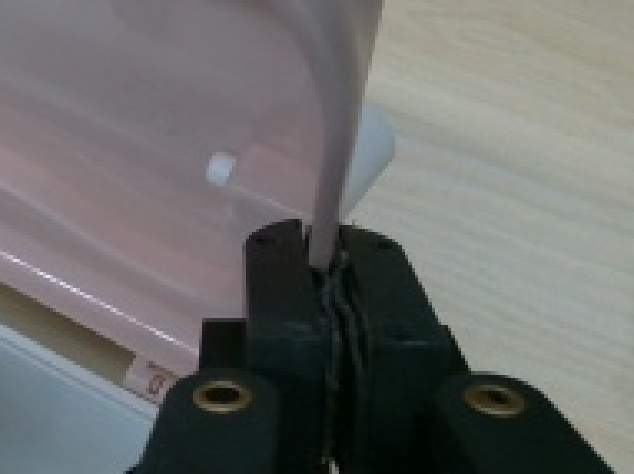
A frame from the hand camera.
[request] Looking at this photo, what's the depth of the surface at (456, 425)? (Unit: cm)
[reply] From the viewpoint of this photo, the surface at (456, 425) is 7.0 centimetres away.
[request] Along the viewing direction, how far away is the surface at (549, 130)? (Unit: cm)
[reply] The scene depth at the surface at (549, 130) is 35.6 centimetres.
[request] Find the distance between the surface at (386, 319) and the camera. (Unit: cm)
[reply] Along the camera's viewing axis, the surface at (386, 319) is 8.4 centimetres out.
[request] Which is closer: the surface at (333, 263), the surface at (502, 137)?
[reply] The surface at (333, 263) and the surface at (502, 137) differ in depth, and the closer of them is the surface at (333, 263).
[request] What depth does the camera see the surface at (496, 24) at? (Unit: cm)
[reply] The distance from the camera to the surface at (496, 24) is 37.6 centimetres.
